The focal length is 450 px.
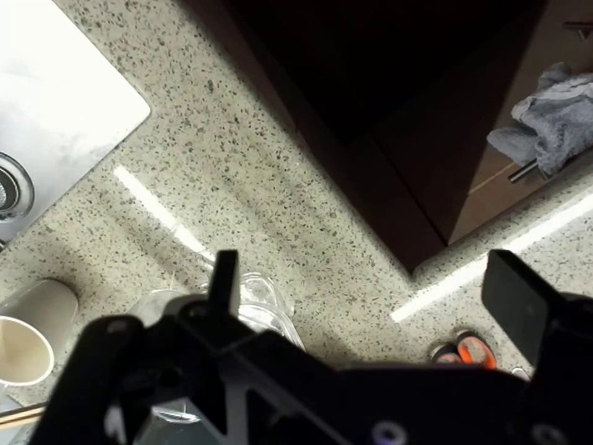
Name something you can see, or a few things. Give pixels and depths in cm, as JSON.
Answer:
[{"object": "sink", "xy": [37, 81], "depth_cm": 54.9}]

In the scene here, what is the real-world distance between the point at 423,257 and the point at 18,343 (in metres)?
0.505

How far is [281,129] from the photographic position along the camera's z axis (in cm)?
46.0

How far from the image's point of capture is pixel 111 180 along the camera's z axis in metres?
0.478

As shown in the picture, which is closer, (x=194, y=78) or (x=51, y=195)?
(x=194, y=78)

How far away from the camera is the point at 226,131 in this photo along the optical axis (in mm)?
458

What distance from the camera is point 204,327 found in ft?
0.354

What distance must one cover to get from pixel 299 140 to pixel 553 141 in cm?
30.7

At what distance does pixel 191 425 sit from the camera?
0.601m

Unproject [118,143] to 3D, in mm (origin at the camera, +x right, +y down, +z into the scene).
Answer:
(-185, -82, 466)

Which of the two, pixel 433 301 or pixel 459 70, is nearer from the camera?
pixel 433 301

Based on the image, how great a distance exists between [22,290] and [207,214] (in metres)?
0.223

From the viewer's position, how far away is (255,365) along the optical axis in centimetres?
8.8

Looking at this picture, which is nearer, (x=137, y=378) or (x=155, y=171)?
(x=137, y=378)

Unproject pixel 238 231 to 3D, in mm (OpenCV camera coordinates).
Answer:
(-65, 10, 504)

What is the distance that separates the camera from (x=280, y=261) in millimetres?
520

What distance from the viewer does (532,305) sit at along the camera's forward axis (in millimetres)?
132

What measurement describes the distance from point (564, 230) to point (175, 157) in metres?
0.427
